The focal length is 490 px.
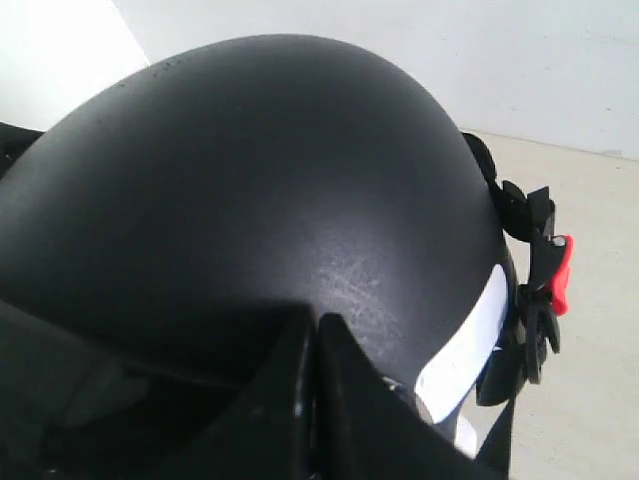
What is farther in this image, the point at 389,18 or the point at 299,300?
the point at 389,18

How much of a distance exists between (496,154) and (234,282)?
558 millimetres

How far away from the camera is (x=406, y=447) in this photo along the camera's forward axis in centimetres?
6.6

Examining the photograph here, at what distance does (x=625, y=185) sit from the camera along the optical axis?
0.536 m

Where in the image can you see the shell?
(260, 170)

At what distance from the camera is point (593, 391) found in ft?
1.392

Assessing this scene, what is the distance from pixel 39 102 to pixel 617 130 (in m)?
0.807

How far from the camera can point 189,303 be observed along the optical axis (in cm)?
11.1

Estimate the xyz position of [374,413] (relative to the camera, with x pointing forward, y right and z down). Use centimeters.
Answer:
(7.6, 0.9, 3.0)

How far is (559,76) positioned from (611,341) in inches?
10.95

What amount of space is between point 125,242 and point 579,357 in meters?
0.446

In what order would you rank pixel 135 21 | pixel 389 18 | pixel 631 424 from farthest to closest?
1. pixel 135 21
2. pixel 389 18
3. pixel 631 424

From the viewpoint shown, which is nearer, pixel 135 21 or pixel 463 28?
pixel 463 28

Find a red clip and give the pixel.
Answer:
(562, 270)

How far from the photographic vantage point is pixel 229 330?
111 millimetres

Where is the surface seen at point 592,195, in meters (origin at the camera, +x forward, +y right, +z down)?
(0.539, 0.298, -0.026)

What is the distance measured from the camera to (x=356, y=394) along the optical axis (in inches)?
3.20

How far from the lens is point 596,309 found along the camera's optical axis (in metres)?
0.465

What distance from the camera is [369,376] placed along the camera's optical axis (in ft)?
0.287
